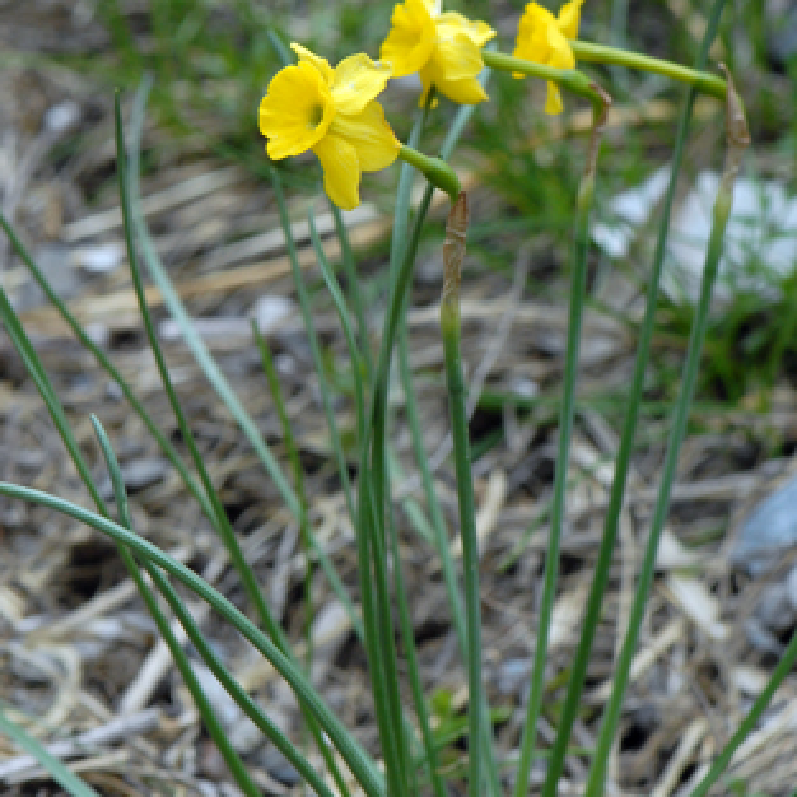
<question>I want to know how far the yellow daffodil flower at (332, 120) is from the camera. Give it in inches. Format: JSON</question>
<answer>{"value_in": 11.6}</answer>
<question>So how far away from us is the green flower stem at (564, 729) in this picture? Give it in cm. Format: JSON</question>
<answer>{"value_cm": 37.7}</answer>
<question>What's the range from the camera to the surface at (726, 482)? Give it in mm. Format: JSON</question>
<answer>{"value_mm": 554}</answer>
